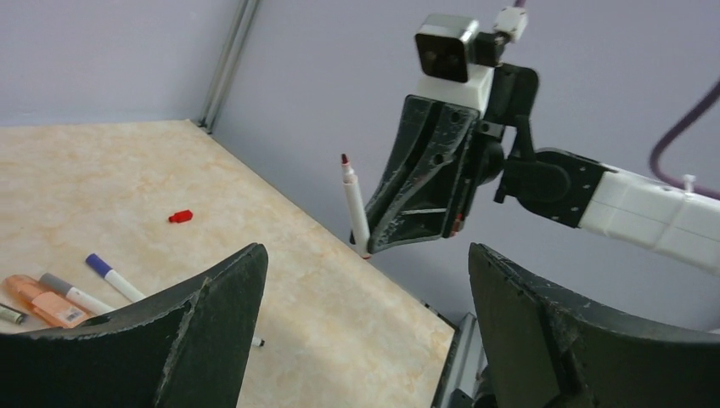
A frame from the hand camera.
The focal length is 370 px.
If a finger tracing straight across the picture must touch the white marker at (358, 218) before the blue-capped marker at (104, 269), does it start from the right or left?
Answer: right
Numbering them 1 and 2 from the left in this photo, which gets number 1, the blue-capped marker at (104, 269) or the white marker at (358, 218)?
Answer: the blue-capped marker
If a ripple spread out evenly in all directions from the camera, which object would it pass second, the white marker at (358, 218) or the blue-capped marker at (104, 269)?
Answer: the blue-capped marker
